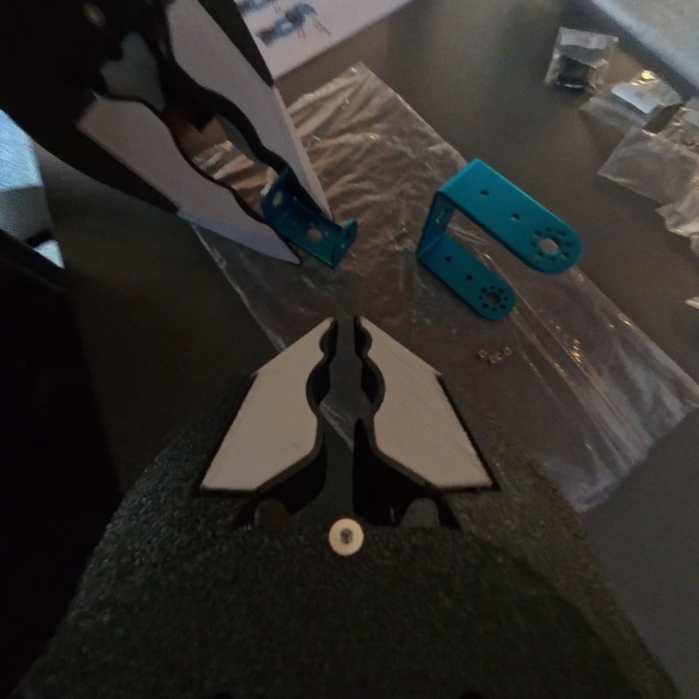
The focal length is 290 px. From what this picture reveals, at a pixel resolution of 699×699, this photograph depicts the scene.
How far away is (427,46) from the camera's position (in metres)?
0.23

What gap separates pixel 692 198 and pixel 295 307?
0.26 m

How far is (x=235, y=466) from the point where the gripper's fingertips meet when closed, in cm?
9.8

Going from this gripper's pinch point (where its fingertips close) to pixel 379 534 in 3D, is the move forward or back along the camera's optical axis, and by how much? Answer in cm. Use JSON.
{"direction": "back", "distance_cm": 10.1}

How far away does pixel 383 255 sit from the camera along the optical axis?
7.32 inches

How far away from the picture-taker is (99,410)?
16.9 cm

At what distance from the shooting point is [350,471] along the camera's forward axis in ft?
0.52

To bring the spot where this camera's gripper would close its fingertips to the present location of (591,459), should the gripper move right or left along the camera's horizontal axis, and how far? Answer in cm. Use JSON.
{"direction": "right", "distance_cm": 12.8}

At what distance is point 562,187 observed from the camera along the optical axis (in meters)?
0.19

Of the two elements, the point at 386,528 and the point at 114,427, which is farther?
the point at 114,427

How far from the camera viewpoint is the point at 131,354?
0.18 metres

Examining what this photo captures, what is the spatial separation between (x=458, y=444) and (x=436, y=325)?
0.365 ft

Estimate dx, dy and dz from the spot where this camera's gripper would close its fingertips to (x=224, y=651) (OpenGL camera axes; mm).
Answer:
(-16, -56, 113)

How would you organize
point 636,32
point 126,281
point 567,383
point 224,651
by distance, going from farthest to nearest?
point 636,32 > point 126,281 > point 567,383 > point 224,651

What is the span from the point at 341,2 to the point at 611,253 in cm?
28.6

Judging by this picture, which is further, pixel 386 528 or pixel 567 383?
pixel 567 383

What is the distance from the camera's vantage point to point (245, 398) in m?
0.09

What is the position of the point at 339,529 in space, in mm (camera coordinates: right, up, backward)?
(-2, -34, -56)

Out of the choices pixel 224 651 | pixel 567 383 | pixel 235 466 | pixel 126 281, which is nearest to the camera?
pixel 224 651

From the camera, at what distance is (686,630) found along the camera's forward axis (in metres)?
0.14

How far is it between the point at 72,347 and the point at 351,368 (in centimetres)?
17.1

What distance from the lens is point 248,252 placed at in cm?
19.0

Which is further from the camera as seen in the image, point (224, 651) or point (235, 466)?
point (235, 466)

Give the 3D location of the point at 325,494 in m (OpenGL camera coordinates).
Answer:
(-0.013, -0.077, -0.155)

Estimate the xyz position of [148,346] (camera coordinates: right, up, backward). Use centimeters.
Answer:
(-12.2, 0.2, -17.8)

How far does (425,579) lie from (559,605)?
2.0cm

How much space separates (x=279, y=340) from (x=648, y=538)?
21.6 cm
